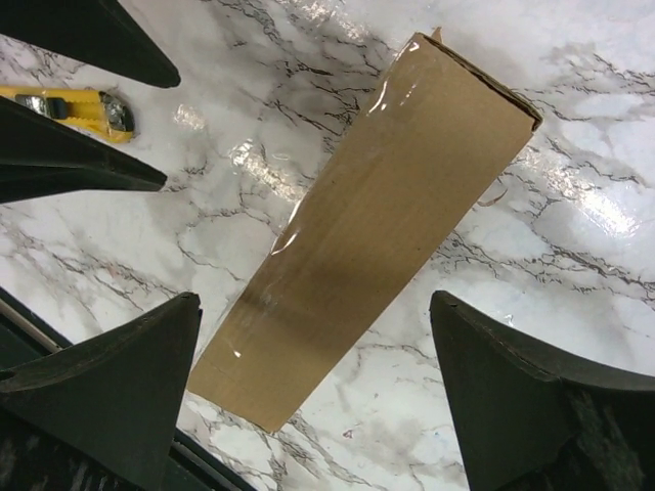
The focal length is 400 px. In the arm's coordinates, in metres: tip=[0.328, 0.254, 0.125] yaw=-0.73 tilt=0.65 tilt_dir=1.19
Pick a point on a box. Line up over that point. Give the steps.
Box: pixel (440, 128)
Spot straight below the gripper: (323, 288)
Offset right in the image ≈ 0.042 m
Offset up in the image ≈ 0.061 m
Image right, in the arm's axes = (cos(yaw), sin(yaw)) = (cos(-0.73), sin(-0.73)) = (0.745, -0.667)
Image up, in the arm's axes = (-sin(yaw), cos(yaw)) = (0.667, 0.745)
Move = offset right * image right + offset up * image up = 0.042 * (0.745, -0.667) + 0.061 * (0.667, 0.745) = (0.072, 0.017) m
New position = tip + move = (0.328, 0.254) + (0.072, 0.017) = (0.400, 0.271) m
Length of the move = sqrt(0.072^2 + 0.017^2) = 0.074 m
Lined up to begin with (within 0.02 m)? 0.074 >= 0.02, so no
